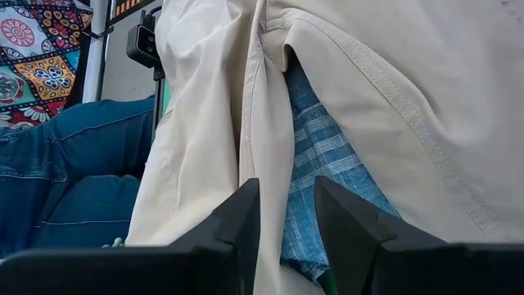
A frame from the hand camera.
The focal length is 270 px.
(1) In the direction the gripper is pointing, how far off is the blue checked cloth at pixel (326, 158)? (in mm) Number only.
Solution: 79
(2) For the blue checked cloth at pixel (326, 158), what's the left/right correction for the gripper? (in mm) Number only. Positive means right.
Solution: +38
